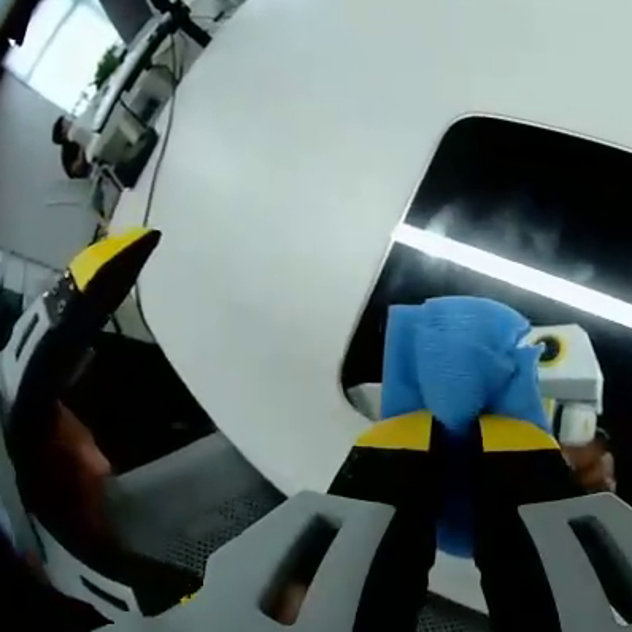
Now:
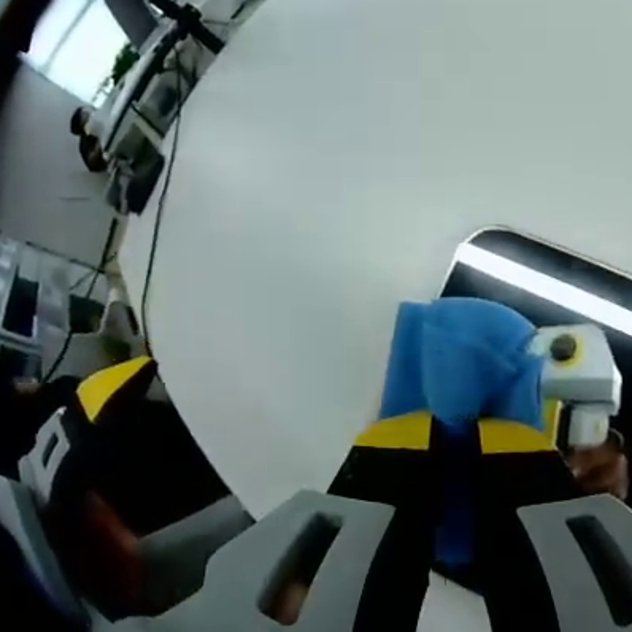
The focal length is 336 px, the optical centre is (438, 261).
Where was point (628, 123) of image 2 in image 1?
[577, 45]
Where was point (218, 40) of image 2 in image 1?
[205, 34]
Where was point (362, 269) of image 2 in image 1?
[357, 167]
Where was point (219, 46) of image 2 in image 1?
[207, 41]
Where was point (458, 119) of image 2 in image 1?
[438, 54]
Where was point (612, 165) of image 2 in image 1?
[566, 73]
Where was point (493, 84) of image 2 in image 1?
[466, 29]
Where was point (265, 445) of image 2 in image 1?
[255, 357]
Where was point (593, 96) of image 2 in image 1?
[548, 30]
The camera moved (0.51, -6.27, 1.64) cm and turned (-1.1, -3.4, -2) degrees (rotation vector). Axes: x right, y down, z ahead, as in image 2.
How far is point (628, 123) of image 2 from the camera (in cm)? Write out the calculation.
Same point in image 1: (577, 45)
Lens distortion: too large to triangulate
Depth: about 13.6 cm
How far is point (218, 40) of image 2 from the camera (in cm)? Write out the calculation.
Same point in image 1: (205, 34)
Lens distortion: too large to triangulate
Depth: about 55.0 cm
